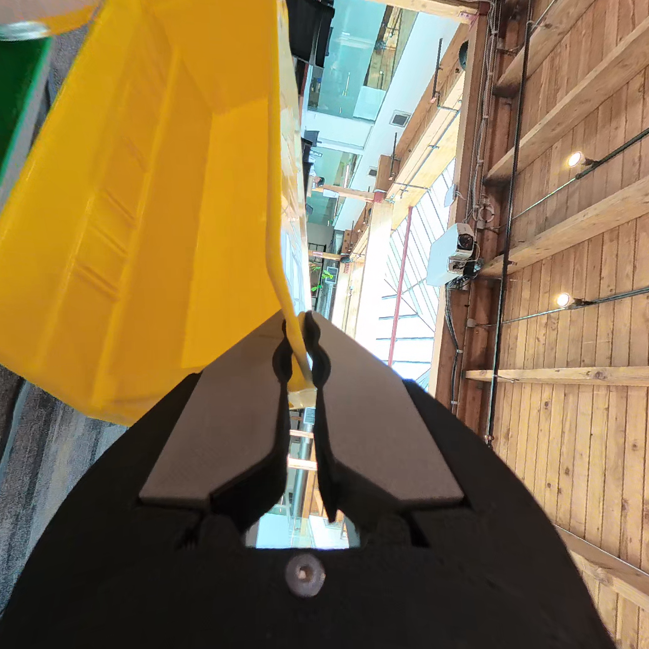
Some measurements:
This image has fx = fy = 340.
How much distance lies between the yellow bin at (128, 221) and the surface at (503, 358), point to point in feet?
14.1ft

The surface at (559, 615): more than 0.1ft from the lens or not? Answer yes or no.
yes

Tell me whether the timber ceiling at (595, 334) is closer to the camera than the surface at (540, 35). Answer yes or no.
yes

how far away is the yellow bin at (128, 221) from the camera in this shot
(Unit: feet)
0.6ft

Which of these two is further from the camera: the surface at (244, 254), the surface at (503, 358)?
the surface at (503, 358)

Can you tell how far the surface at (344, 5) is from the camera in feet?
17.1ft

